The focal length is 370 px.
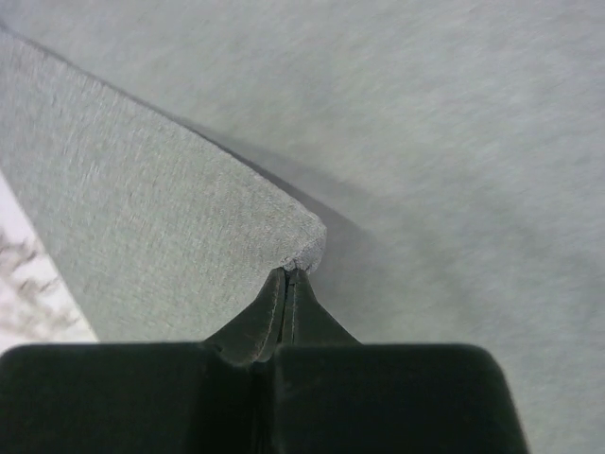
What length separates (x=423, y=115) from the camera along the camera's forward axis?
20.0 centimetres

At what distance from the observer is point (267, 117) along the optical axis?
0.215 meters

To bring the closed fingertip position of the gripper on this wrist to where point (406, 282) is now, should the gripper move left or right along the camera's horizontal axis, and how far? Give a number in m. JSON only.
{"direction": "right", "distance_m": 0.066}

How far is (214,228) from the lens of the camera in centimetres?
23.1

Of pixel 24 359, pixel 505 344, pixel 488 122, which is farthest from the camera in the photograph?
pixel 505 344

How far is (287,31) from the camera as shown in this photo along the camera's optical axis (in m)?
0.204

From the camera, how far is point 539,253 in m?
0.203

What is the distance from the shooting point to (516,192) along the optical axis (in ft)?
0.653

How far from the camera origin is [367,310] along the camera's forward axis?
0.742ft

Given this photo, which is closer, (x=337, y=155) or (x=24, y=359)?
(x=24, y=359)

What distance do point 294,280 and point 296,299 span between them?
21 millimetres

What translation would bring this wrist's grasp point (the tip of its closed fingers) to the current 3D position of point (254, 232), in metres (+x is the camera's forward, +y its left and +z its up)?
(0.076, 0.024, 0.018)

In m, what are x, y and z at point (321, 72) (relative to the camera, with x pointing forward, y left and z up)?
(0.205, -0.009, 0.087)

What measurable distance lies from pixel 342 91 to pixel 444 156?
6.7 cm

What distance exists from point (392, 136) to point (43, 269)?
10.10 inches

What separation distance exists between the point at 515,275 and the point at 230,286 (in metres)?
0.169

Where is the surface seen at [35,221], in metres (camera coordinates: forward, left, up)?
(0.256, 0.188, 0.005)

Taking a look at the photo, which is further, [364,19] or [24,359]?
[364,19]

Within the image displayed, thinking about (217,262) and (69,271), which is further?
(69,271)

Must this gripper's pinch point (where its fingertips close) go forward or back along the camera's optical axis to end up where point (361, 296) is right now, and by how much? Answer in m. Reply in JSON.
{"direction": "forward", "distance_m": 0.076}

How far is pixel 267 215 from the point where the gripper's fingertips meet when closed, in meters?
0.079

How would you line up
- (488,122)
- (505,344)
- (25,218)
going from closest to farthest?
(488,122) < (505,344) < (25,218)

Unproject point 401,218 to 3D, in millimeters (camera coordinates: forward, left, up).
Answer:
(212, -55, 6)

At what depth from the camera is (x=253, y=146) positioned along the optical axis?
0.720 feet

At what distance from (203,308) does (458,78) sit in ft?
0.667

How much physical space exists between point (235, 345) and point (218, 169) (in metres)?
0.165

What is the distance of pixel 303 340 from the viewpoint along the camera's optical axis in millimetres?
79
